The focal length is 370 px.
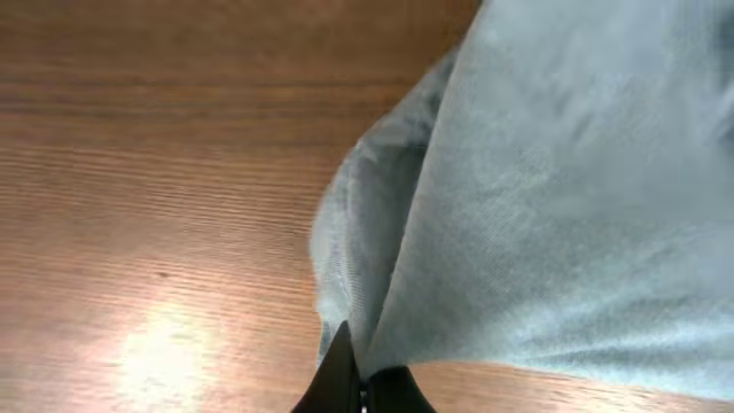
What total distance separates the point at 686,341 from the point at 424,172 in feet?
0.36

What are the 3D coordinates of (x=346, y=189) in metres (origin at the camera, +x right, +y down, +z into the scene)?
(-0.008, -0.006, 0.139)

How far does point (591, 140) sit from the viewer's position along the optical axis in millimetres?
131

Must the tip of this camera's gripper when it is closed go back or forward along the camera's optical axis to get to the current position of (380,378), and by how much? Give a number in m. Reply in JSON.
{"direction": "back", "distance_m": 0.031}

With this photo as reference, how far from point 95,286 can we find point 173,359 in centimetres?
4.7

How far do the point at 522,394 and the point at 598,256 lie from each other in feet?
0.20

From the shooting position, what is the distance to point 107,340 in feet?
0.54

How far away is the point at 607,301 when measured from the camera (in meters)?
0.13

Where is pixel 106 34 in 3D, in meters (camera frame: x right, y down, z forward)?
(-0.103, -0.068, 0.145)

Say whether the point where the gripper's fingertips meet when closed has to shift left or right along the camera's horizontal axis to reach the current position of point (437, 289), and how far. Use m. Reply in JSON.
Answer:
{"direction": "right", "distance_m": 0.027}

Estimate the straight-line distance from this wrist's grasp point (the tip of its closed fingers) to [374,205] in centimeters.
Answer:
5.5

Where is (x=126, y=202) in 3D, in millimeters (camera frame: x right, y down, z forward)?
(-100, -2, 153)

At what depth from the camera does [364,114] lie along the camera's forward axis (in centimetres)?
13.6

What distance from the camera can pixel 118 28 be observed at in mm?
144

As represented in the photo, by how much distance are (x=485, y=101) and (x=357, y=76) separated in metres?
0.05

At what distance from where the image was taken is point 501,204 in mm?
136

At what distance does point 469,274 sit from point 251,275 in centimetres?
8.6

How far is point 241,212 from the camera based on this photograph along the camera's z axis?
14.8 cm

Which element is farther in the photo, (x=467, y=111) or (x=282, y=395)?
(x=282, y=395)

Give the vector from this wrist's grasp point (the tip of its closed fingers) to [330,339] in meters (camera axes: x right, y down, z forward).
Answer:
(-0.014, 0.019, 0.055)

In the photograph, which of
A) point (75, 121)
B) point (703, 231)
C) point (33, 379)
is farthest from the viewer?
point (33, 379)

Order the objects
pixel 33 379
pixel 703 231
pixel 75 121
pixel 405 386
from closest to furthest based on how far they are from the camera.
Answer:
pixel 405 386
pixel 703 231
pixel 75 121
pixel 33 379

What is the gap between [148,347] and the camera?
0.16 m

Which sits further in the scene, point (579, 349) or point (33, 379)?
point (33, 379)

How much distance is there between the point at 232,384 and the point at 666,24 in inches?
8.29

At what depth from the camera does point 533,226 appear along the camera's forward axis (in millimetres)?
136

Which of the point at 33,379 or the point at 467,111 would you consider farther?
the point at 33,379
